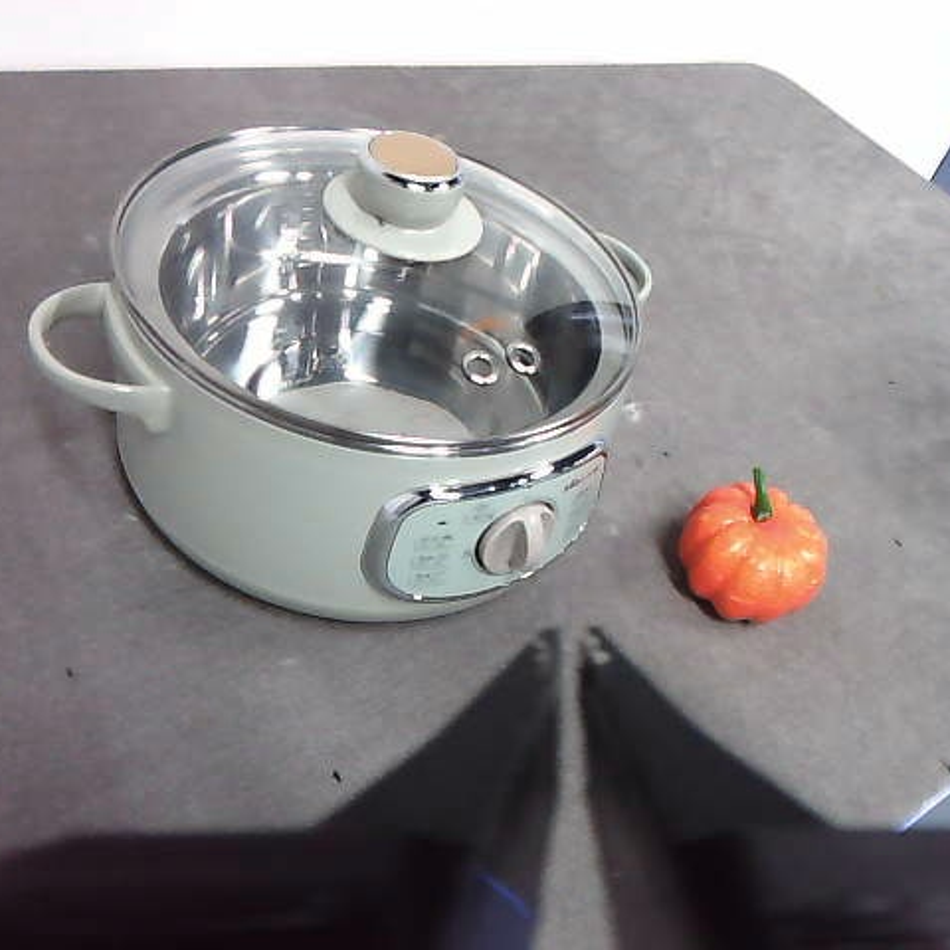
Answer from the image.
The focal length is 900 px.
- Side of the pot at (x=297, y=477) with respect to the end effector: left or right?
a) left
b) right
- a)
- After going 9cm forward, am I still short of the pot at (x=297, y=477)?
a) Yes
b) No
- a)
